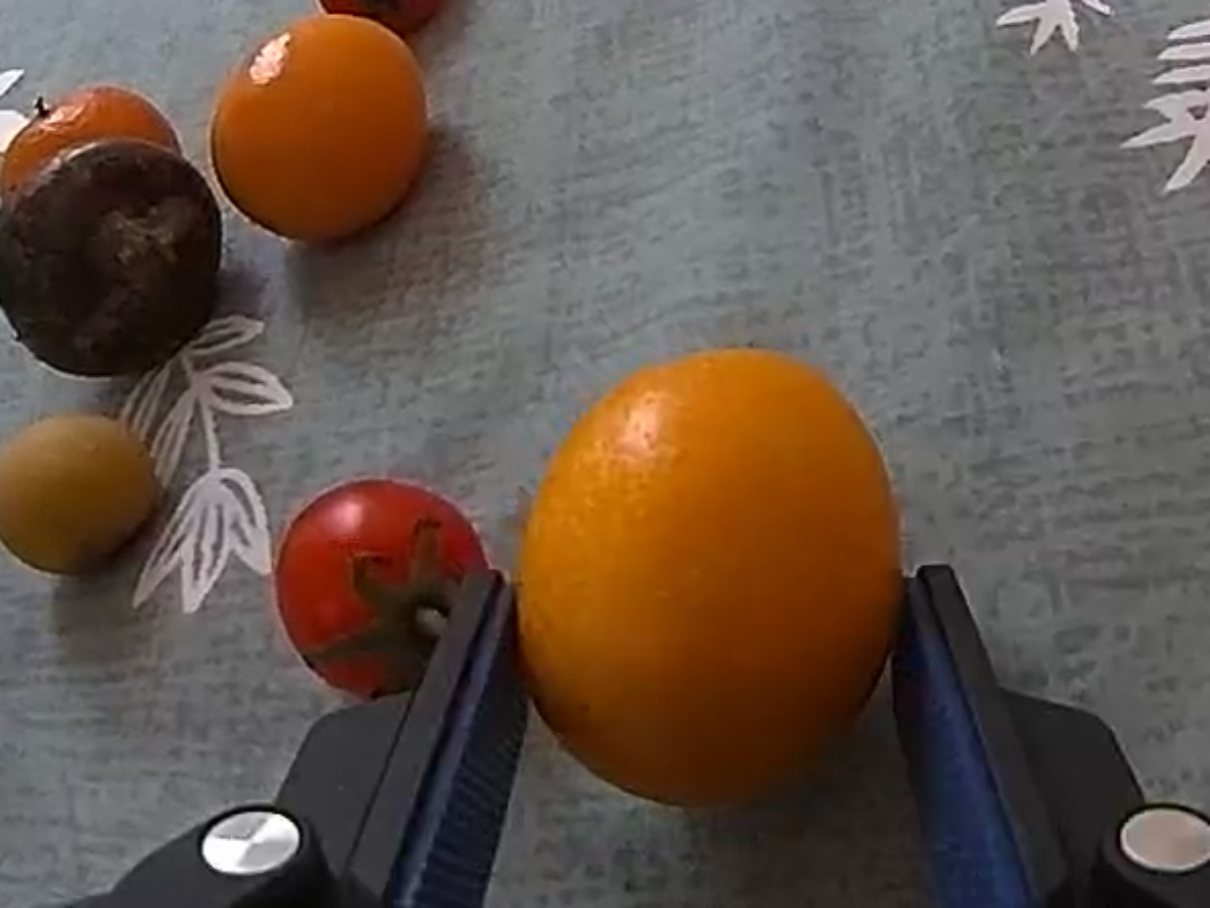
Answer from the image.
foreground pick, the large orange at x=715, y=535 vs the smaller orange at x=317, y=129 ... large orange
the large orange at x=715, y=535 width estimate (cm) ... 3.5
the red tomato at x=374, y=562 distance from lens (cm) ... 14.1
